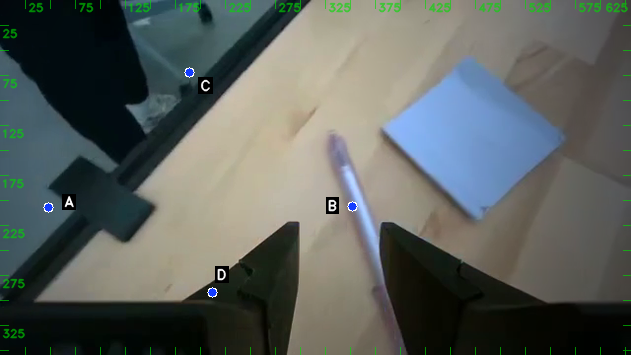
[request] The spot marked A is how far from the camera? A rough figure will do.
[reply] 95cm from the camera.
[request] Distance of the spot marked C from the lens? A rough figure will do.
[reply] About 123cm from the camera.
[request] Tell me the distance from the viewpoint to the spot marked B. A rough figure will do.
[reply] I'd estimate 18cm.
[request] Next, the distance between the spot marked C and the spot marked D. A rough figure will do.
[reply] Somewhere around 133cm.
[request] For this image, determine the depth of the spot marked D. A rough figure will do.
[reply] About 6cm.
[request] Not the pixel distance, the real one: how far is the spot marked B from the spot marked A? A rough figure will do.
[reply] The distance is about 113cm.
